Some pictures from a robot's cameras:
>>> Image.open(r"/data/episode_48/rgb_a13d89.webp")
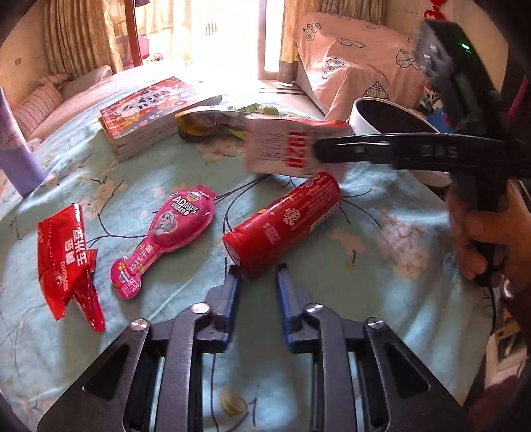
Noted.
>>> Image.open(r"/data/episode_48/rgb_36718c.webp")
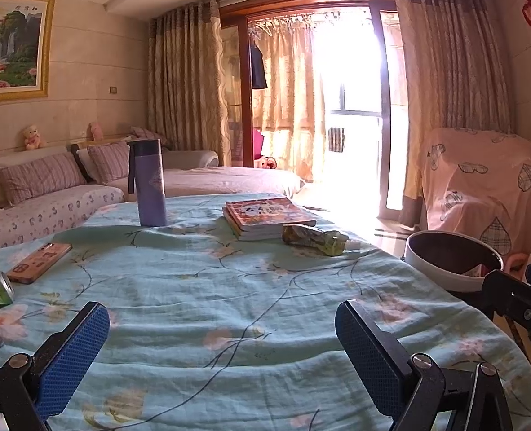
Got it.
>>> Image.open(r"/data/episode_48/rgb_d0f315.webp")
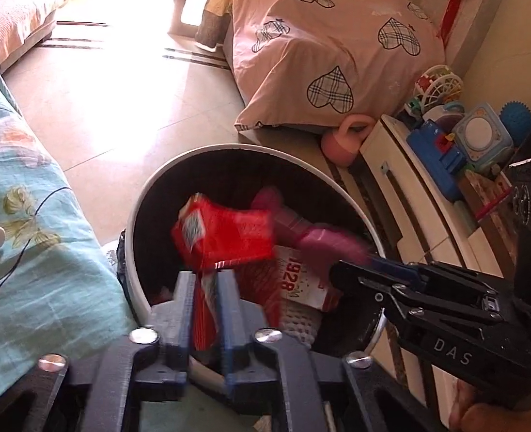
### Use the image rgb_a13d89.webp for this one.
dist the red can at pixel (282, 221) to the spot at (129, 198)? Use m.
0.15 meters.

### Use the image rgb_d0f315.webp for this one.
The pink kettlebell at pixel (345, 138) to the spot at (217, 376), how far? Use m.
1.21 meters.

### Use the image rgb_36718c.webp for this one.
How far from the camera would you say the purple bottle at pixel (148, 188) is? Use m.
0.53 meters.

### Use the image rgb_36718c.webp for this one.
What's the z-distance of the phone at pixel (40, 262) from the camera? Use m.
0.37 meters.

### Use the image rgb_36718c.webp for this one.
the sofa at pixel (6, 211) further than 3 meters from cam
No.

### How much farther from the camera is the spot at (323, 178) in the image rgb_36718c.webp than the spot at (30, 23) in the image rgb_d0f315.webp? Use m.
2.90 meters.

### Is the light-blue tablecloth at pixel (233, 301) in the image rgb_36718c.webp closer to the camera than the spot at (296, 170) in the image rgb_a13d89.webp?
No.

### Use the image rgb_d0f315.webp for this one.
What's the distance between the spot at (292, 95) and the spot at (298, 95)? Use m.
0.03 meters.

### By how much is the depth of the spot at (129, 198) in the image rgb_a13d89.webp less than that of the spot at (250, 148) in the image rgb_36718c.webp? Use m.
2.55 meters.

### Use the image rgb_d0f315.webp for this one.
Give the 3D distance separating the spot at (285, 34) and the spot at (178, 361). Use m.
1.13 meters.

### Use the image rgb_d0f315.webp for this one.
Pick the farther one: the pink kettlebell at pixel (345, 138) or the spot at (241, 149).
The pink kettlebell at pixel (345, 138).

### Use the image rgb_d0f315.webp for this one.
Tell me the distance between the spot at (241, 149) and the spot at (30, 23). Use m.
1.47 meters.

